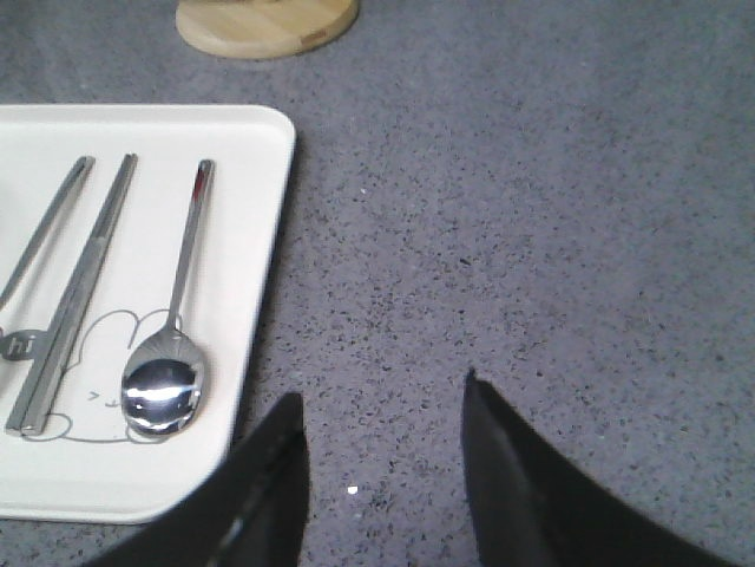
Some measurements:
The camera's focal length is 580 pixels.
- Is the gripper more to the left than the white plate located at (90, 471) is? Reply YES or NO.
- NO
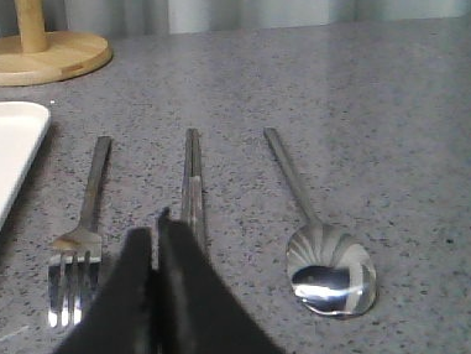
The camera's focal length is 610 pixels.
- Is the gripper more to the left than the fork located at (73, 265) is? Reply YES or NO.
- NO
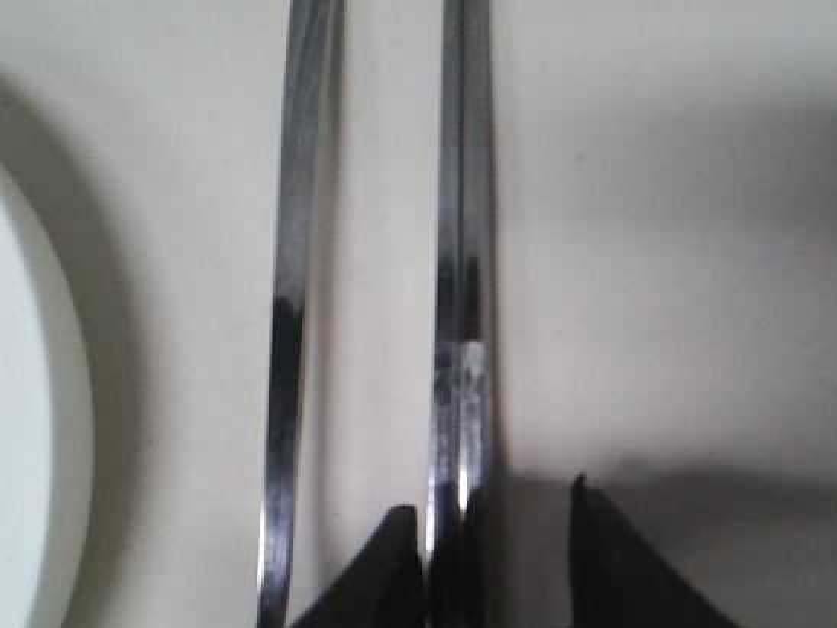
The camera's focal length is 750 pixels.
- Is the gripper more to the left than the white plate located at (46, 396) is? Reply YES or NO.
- NO
